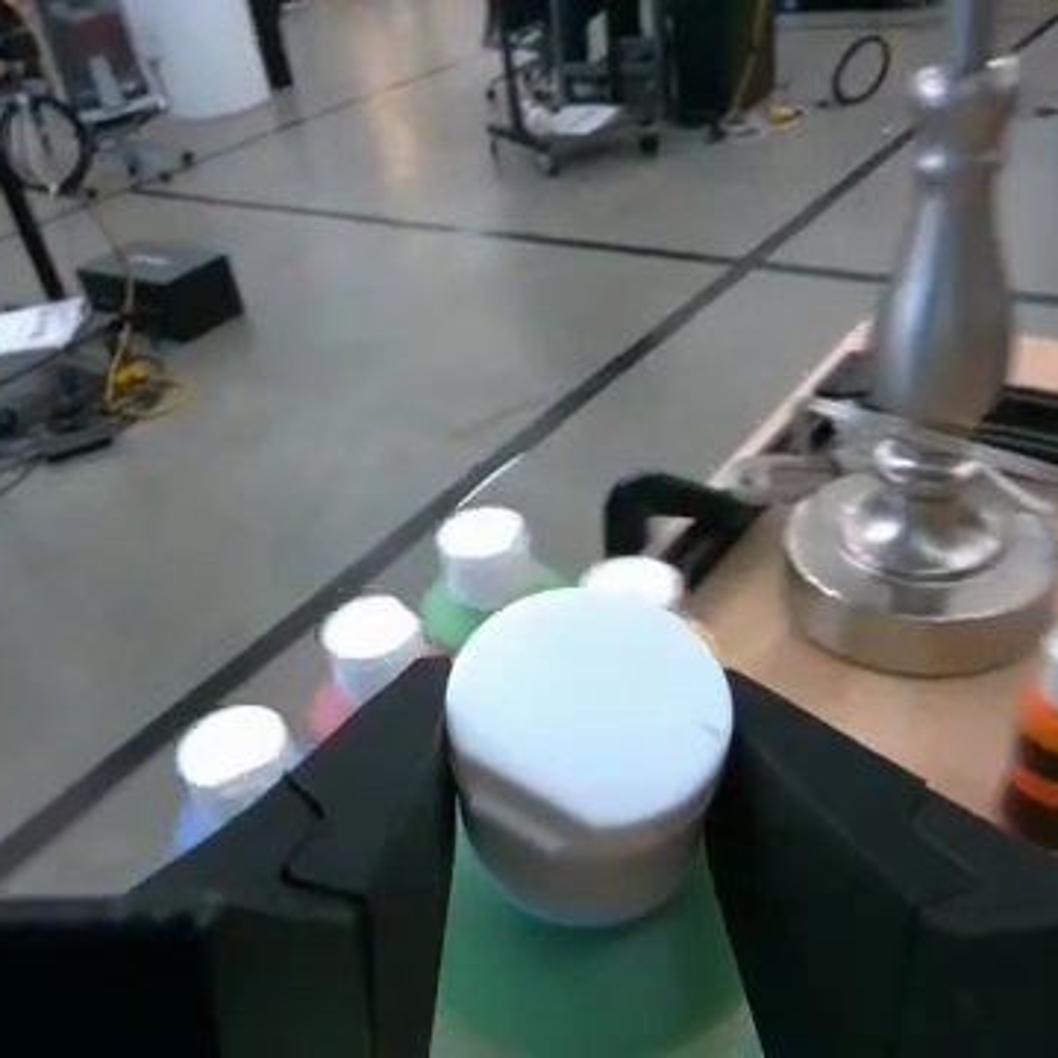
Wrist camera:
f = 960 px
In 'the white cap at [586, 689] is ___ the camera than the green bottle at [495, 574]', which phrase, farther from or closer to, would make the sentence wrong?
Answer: farther from
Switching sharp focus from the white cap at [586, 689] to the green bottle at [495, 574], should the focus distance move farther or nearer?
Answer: farther
